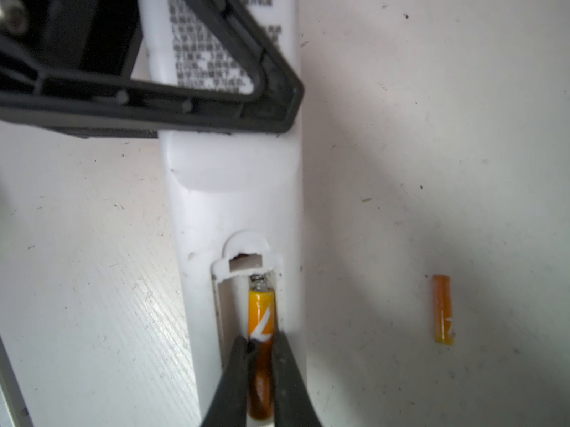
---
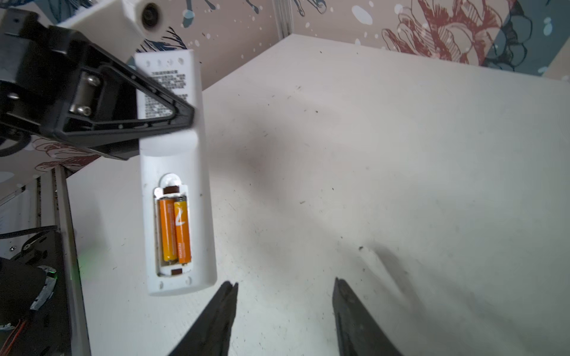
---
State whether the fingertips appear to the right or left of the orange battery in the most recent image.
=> right
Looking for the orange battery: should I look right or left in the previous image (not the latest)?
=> right
